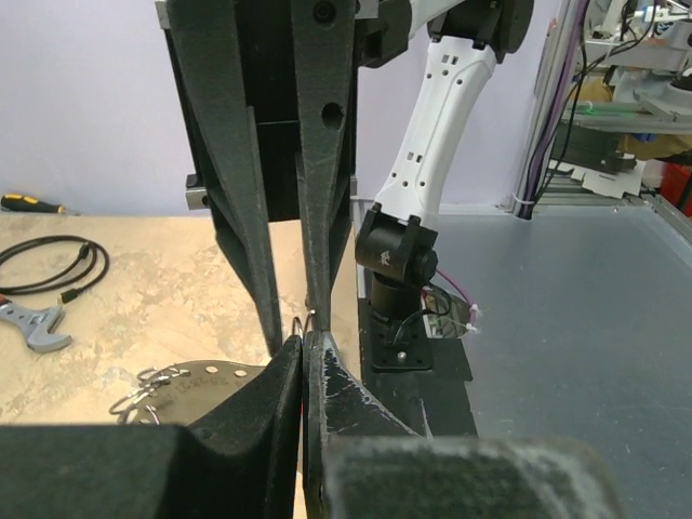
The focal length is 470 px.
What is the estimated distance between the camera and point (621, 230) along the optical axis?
2.594 ft

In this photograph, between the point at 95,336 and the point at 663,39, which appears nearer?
the point at 95,336

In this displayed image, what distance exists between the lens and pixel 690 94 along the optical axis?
1.157 metres

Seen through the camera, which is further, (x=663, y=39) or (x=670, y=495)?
(x=663, y=39)

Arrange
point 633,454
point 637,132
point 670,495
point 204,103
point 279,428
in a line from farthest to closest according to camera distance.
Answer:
1. point 637,132
2. point 633,454
3. point 670,495
4. point 204,103
5. point 279,428

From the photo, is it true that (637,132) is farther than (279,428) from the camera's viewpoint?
Yes

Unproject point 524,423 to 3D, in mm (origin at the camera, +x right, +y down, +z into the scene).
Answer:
(182, 167, 474)

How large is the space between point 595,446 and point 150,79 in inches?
29.82

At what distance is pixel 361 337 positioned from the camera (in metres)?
0.569

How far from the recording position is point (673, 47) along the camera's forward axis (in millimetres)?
682

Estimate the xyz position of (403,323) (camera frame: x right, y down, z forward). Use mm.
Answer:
(67, 75, 547)

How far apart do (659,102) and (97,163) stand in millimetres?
1349

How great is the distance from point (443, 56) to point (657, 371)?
0.429 m

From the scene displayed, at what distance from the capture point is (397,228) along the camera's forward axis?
49.1 cm

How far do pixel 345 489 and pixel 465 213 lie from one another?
82.0cm

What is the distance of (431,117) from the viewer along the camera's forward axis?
476 millimetres

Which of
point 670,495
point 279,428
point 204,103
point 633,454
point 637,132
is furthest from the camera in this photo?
point 637,132

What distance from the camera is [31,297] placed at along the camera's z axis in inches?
23.94

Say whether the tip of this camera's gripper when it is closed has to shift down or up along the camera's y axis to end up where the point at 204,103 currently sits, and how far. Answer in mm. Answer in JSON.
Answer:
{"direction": "up", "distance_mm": 78}

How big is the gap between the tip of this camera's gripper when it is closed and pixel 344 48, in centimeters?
9.7

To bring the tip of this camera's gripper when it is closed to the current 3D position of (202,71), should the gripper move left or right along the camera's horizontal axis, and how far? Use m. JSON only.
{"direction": "left", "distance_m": 0.036}

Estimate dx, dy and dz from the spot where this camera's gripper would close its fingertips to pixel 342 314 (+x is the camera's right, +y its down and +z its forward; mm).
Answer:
(6, 45, 455)

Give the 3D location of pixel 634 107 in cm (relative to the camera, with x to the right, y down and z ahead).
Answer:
(76.9, -40.6, 125.0)

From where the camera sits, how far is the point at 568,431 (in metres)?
0.467

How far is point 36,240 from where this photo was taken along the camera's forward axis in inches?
28.05

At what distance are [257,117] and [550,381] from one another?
0.472 metres

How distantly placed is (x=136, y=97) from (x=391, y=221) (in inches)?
19.39
